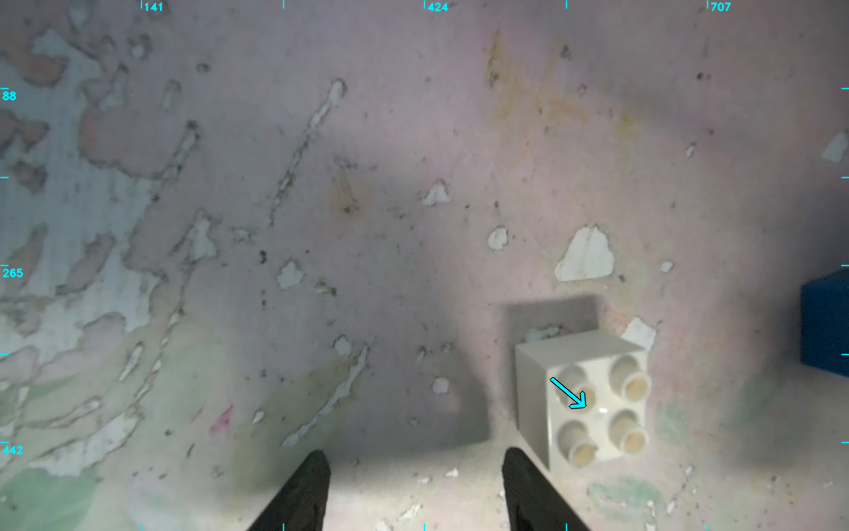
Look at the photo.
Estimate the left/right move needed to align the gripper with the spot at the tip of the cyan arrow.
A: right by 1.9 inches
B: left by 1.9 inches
A: right by 1.9 inches

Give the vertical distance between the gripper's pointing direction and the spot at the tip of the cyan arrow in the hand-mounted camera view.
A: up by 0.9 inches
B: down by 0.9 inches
A: up by 0.9 inches

